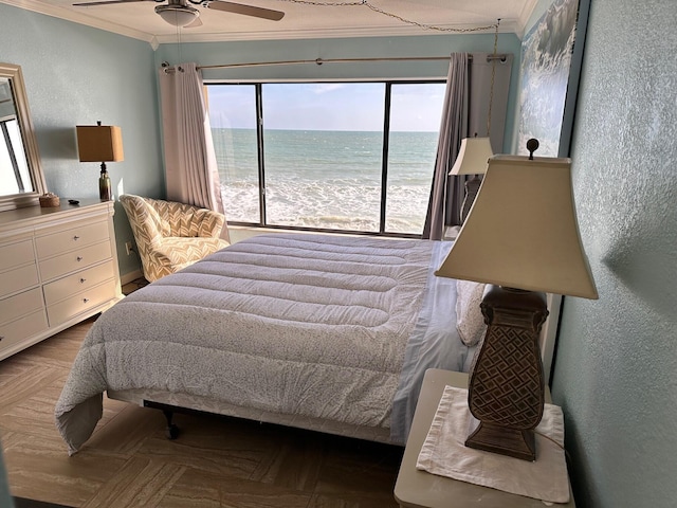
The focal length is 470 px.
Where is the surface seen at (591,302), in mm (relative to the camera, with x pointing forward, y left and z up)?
(1241, -664, -126)

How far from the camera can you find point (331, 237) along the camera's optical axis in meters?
3.47

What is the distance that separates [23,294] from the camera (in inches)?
118

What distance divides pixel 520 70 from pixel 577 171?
236cm

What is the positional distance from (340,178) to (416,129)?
1.39 m

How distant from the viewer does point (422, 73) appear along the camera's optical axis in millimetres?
4184

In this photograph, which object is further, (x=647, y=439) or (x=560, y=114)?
(x=560, y=114)

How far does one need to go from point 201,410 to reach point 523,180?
1.74 meters

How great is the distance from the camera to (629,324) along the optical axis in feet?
3.13

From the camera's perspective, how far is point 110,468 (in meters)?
2.12

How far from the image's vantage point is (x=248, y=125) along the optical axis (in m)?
4.93

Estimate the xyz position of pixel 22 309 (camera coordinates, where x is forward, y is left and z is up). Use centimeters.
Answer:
(299, 199, -35)

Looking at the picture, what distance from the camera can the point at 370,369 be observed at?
1.83 m

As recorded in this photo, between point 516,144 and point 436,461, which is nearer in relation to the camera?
point 436,461

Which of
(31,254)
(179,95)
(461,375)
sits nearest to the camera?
(461,375)

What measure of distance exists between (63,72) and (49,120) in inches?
16.6

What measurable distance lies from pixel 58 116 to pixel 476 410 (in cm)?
390

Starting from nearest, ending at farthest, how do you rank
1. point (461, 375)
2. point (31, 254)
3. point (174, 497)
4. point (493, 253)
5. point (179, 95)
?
point (493, 253) → point (461, 375) → point (174, 497) → point (31, 254) → point (179, 95)

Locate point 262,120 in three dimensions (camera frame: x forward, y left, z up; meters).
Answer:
(4.80, 0.77, 1.36)

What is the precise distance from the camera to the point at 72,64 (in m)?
3.82

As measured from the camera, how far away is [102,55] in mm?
4113

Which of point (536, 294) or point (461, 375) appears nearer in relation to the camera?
point (536, 294)

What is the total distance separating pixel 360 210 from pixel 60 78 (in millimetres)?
3237
